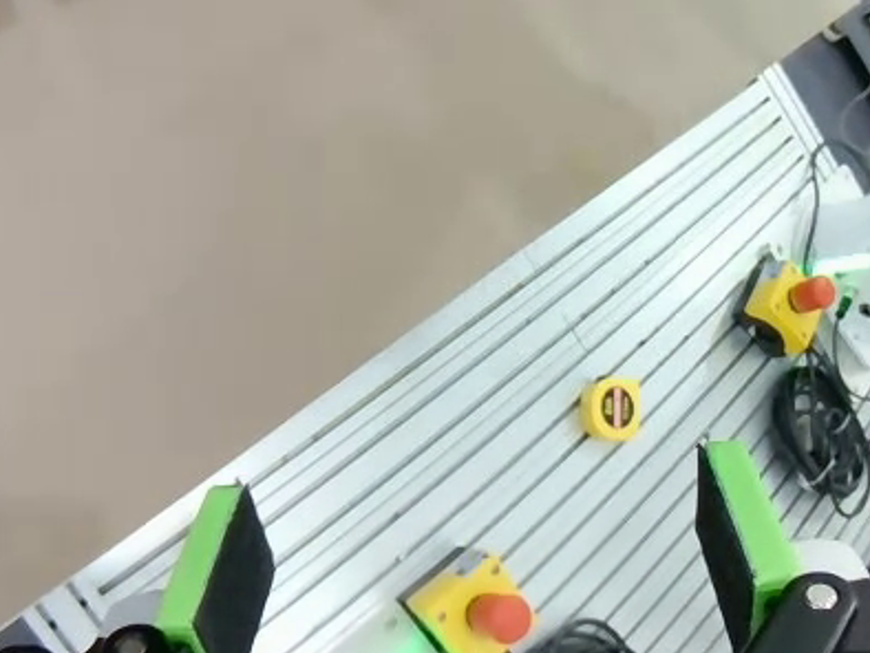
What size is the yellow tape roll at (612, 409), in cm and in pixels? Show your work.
Actual span ≈ 6.2 cm
Edges: (610, 376), (610, 442)
Span in pixels = 442 - 376 = 66 px
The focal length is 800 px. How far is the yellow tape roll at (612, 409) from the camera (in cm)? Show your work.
Distance from the camera = focal length × actual span / span in pixels = 800 × 6.2 / 66 = 75.2 cm
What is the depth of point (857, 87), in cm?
254.4
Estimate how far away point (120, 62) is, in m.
0.465
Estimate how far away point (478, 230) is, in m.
0.567
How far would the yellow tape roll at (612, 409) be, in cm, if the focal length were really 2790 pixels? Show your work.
Distance from the camera = focal length × actual span / span in pixels = 2790 × 6.2 / 66 = 262.1 cm
